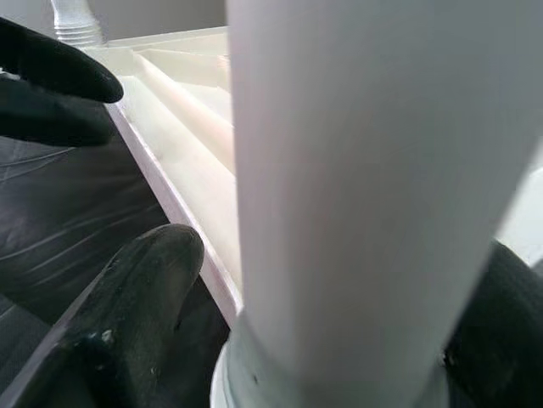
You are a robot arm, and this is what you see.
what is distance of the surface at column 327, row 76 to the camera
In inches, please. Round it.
The surface at column 327, row 76 lies at roughly 3in from the camera.
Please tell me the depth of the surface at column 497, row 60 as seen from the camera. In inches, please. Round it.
The surface at column 497, row 60 sits 3in from the camera.
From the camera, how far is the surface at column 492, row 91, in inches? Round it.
From the look of it, the surface at column 492, row 91 is 3in from the camera.
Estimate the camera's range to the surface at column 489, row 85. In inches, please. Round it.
The depth of the surface at column 489, row 85 is 3in.
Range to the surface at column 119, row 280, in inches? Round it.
The picture puts the surface at column 119, row 280 at a depth of 3in.
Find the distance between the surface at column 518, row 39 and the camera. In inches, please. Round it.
The z-distance from the camera to the surface at column 518, row 39 is 3in.
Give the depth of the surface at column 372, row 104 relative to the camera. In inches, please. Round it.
The distance from the camera to the surface at column 372, row 104 is 3in.
